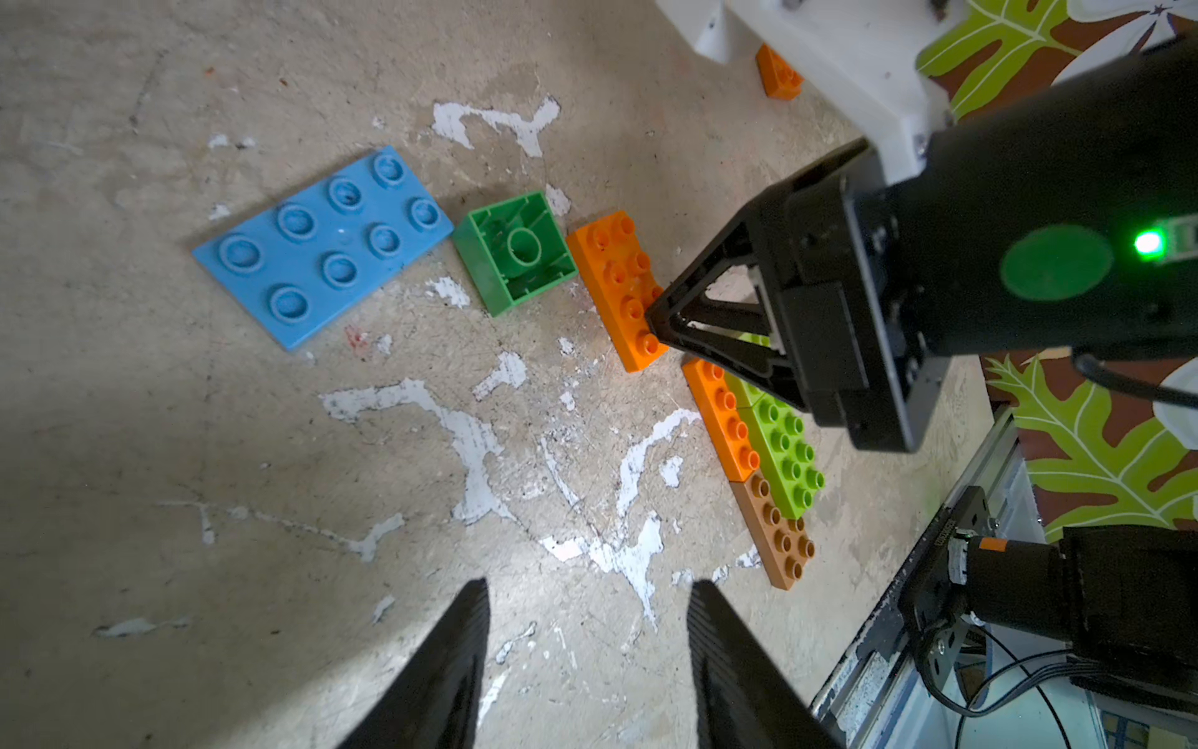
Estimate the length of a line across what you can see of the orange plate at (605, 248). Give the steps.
True size ≈ 6.3 cm
Edge pixels: (595, 222), (655, 359)
Size in pixels = √((655 − 595)² + (359 − 222)²) = 150 px
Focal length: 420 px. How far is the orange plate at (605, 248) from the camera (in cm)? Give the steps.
Distance = focal length × true size / size in pixels = 420 × 6.3 / 150 = 17.6 cm
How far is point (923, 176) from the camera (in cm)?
10.5
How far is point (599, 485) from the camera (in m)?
0.178
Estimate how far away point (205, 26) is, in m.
0.122
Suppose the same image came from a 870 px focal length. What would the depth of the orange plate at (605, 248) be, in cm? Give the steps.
Distance = focal length × true size / size in pixels = 870 × 6.3 / 150 = 36.5 cm
